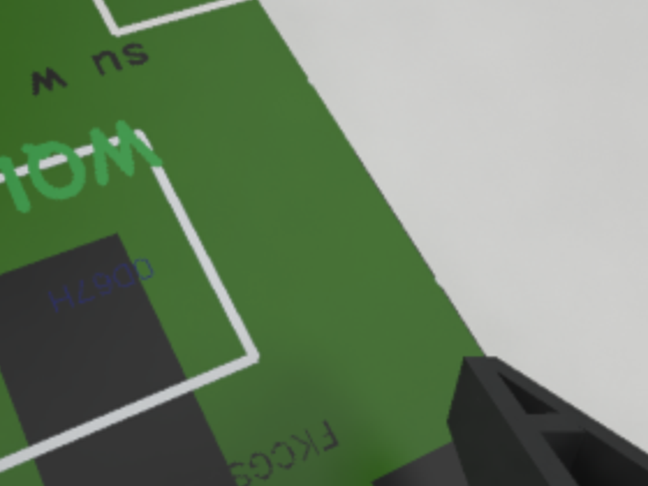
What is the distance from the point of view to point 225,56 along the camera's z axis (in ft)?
0.55

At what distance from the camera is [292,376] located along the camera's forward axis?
0.14 metres

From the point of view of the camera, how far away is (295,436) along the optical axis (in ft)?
0.43

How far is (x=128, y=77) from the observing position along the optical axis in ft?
0.52

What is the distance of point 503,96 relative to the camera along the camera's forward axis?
198 mm

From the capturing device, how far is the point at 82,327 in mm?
130

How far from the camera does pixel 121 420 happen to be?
0.409ft

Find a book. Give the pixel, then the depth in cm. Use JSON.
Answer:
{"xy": [77, 424], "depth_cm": 12.2}
